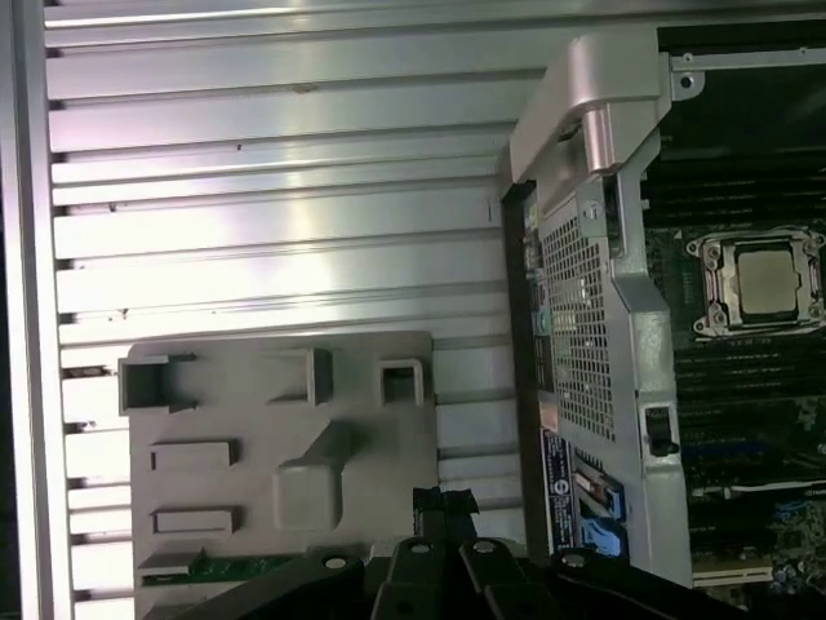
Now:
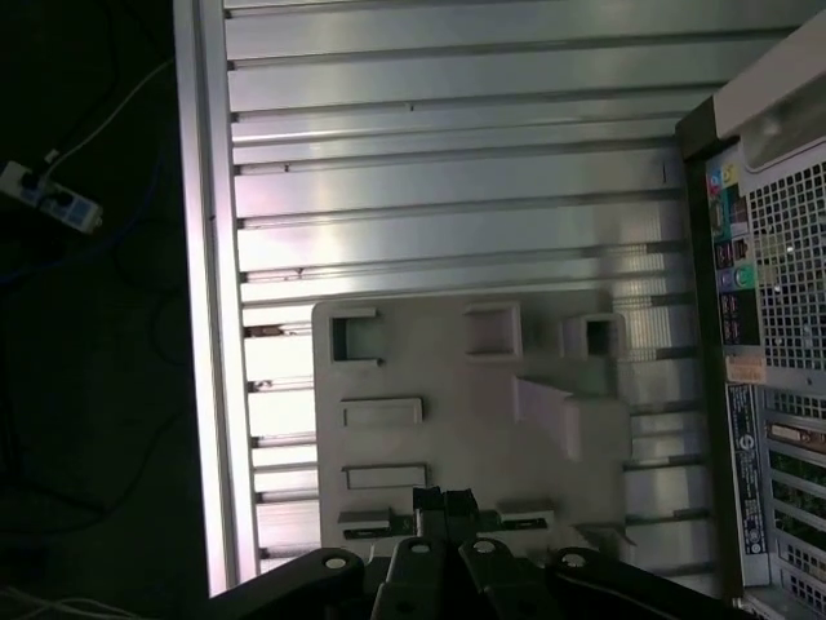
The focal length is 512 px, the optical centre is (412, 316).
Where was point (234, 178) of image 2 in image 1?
[54, 222]
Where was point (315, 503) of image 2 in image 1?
[130, 544]
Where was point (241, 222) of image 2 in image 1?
[63, 263]
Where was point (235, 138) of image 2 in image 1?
[58, 180]
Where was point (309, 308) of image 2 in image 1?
[128, 349]
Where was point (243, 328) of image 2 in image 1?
[62, 370]
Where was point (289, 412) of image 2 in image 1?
[109, 453]
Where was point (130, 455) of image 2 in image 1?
hidden
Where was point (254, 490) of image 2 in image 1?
[70, 532]
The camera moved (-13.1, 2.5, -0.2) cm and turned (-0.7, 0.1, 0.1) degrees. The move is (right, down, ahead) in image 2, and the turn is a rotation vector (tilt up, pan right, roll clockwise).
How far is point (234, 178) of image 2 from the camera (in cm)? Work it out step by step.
Match in image 1: (54, 222)
Lens distortion: small
Without the rotation = (54, 222) rotated by (0.7, -0.1, -0.1) degrees = (52, 216)
Disparity in x = 52 - 234 = -182 px
Pixels from centre = 52 - 412 = -360 px
Depth = (focal length × move right - pixels from centre × move ahead) / disparity = (512 × (-13.1) - (-360) × (-0.2)) / (-182) = (-6707.2 - 72) / (-182) = -6779.2 / (-182) = 37.2 cm
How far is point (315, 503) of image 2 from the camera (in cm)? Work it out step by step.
Match in image 1: (130, 544)
Lens distortion: small
Without the rotation = (130, 544) rotated by (0.7, -0.1, -0.1) degrees = (131, 537)
Disparity in x = 131 - 315 = -184 px
Pixels from centre = 131 - 412 = -281 px
Depth = (focal length × move right - pixels from centre × move ahead) / disparity = (512 × (-13.1) - (-281) × (-0.2)) / (-184) = (-6707.2 - 56.2) / (-184) = -6763.4 / (-184) = 36.8 cm
